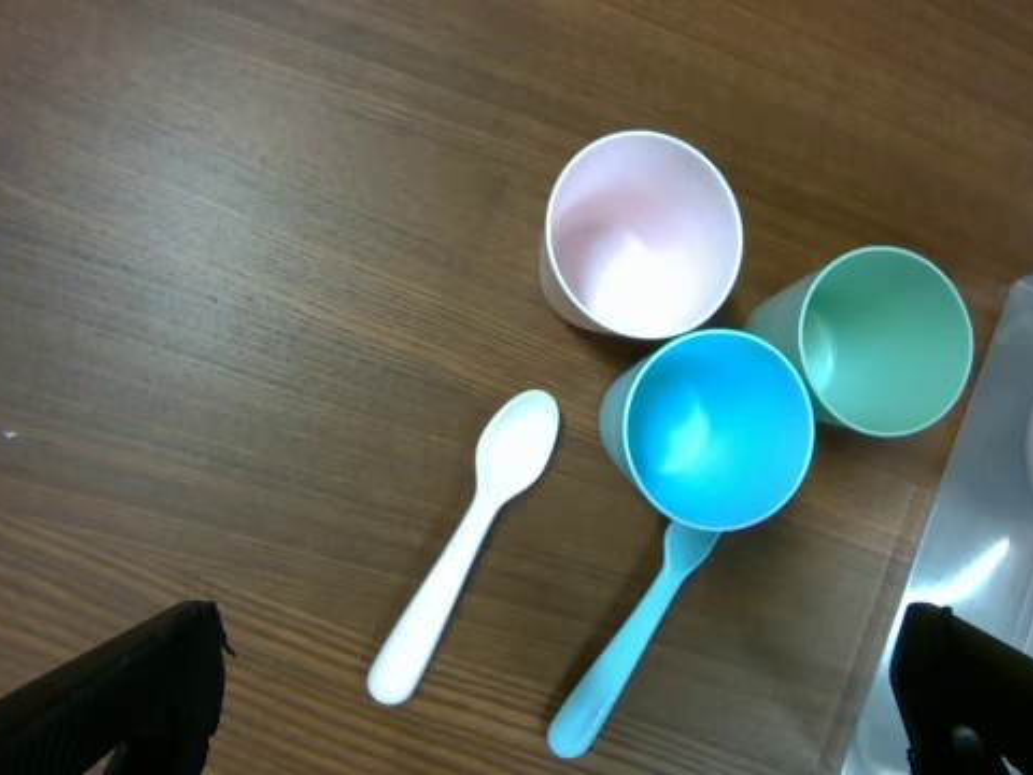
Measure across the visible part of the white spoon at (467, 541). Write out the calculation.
Actual size ≈ 15.8 cm
Opposite edges: (387, 703), (542, 393)
Size in pixels = √((542 - 387)² + (703 - 393)²) = 347 px
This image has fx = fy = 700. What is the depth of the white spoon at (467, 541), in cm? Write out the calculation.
Depth = focal length × actual size / size in pixels = 700 × 15.8 / 347 = 31.9 cm
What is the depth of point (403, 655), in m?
0.32
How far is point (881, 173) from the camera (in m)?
0.37
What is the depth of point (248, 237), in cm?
31.5
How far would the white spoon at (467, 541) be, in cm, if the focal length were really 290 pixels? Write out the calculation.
Depth = focal length × actual size / size in pixels = 290 × 15.8 / 347 = 13.2 cm
